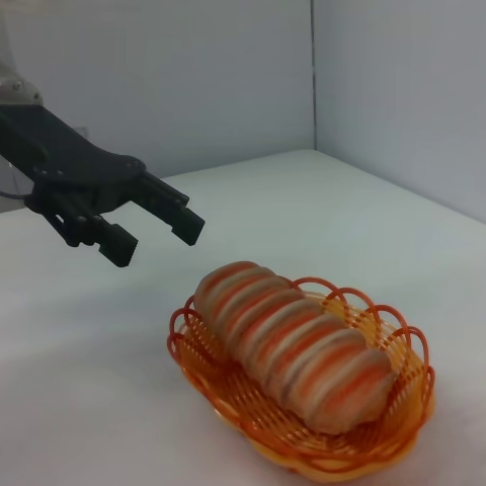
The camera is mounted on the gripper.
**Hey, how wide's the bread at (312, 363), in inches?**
It's about 2.4 in across.

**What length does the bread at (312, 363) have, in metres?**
Estimated 0.140 m.

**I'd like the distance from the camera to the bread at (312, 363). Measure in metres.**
About 0.339 m.

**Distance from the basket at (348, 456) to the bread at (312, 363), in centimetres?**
Looks like 5.8 cm.

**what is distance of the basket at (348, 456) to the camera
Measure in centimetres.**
The camera is 29.4 cm from the basket at (348, 456).

